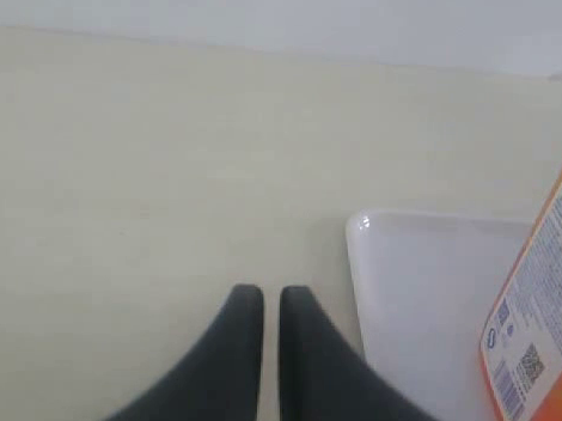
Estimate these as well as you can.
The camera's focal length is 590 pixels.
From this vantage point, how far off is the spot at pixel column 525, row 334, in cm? 29 cm
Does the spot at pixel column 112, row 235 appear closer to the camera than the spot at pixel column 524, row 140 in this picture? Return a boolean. true
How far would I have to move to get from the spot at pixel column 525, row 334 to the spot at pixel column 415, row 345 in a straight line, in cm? 8 cm
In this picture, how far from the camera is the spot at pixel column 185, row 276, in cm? 38 cm
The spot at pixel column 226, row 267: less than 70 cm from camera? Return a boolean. true
